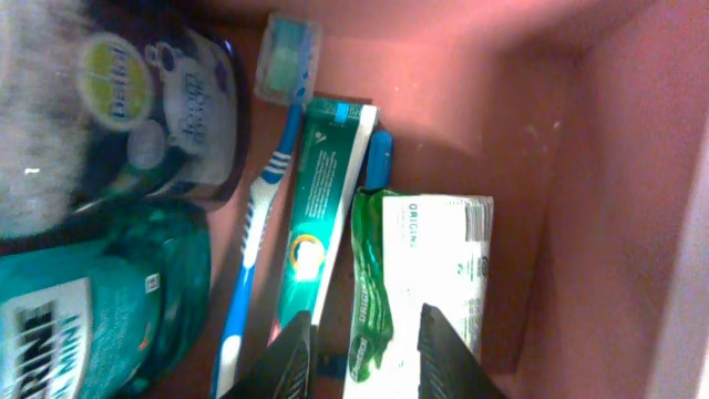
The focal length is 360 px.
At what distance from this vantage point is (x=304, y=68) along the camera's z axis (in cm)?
15.7

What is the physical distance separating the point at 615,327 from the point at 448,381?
0.192 ft

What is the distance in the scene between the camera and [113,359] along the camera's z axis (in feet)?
0.409

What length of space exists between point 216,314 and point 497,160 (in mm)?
155

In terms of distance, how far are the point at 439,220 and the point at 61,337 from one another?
120 mm

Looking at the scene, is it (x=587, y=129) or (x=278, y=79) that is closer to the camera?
(x=587, y=129)

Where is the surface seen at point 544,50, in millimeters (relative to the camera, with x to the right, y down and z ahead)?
(80, -61, 147)

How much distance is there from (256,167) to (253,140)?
14mm

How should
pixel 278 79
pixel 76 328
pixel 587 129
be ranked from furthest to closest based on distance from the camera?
pixel 278 79 → pixel 587 129 → pixel 76 328

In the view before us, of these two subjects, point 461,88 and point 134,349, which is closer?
point 134,349

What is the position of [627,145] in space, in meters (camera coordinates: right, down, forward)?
(0.080, -0.015, 0.102)

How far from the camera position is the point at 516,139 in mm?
157

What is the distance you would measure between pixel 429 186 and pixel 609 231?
73 mm

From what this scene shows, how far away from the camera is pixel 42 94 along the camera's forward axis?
0.077 meters

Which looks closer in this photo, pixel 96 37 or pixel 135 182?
pixel 96 37

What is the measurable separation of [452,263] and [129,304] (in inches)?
4.57

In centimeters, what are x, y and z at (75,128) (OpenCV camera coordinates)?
(-6.5, -1.7, 8.4)

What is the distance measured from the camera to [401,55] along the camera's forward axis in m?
0.162

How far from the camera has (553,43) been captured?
13.9 cm

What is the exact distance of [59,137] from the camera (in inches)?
3.23

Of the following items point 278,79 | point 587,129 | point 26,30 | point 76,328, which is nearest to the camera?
point 26,30

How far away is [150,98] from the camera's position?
0.104 metres

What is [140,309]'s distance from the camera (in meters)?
0.132
